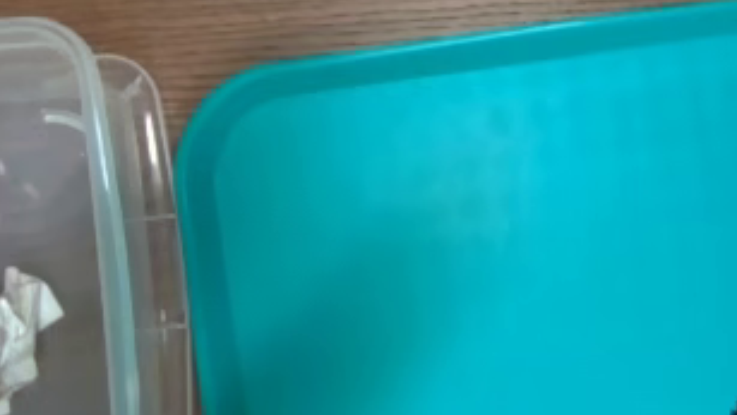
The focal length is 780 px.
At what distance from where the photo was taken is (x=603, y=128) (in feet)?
1.135

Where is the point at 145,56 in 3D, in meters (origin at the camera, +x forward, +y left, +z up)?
(0.337, 0.098, 0.067)

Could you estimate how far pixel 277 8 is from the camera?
13.39 inches

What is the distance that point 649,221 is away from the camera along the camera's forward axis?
34.8 cm

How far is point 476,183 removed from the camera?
34.4cm

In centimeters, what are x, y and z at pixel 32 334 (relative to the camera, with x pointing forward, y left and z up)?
(32.0, 13.7, -5.2)

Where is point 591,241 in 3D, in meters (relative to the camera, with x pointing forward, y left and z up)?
(0.347, -0.098, -0.014)

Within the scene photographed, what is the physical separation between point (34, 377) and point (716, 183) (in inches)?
12.02

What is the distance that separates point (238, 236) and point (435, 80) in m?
0.109

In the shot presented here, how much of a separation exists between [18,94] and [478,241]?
0.206 meters

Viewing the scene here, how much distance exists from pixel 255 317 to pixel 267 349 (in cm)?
1.4

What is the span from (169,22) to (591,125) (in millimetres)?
192

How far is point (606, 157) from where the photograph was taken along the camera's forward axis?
34.6cm

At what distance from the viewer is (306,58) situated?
0.326 m

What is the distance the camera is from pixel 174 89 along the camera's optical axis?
33.8 cm

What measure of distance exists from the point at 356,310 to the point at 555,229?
0.309 feet

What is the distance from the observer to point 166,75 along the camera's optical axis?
1.108 feet

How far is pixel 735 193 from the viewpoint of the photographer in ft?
1.146
